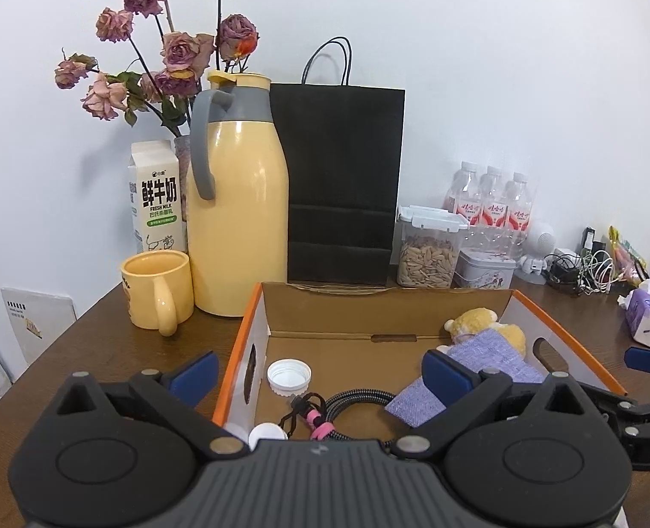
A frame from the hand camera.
Q1. Find a yellow mug. Give the pixel, then the depth in millimeters. Return JSON.
A1. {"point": [157, 290], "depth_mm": 321}

Q2. Does the point at column 366, row 330 lie farther from the camera than the white cap located at column 289, row 375? Return JSON.
A2. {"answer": true}

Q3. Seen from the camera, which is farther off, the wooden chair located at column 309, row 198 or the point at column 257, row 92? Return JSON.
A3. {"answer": null}

Q4. I need to know which is nearer the camera, the point at column 372, row 295 or the black paper bag. Return JSON.
A4. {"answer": "point at column 372, row 295"}

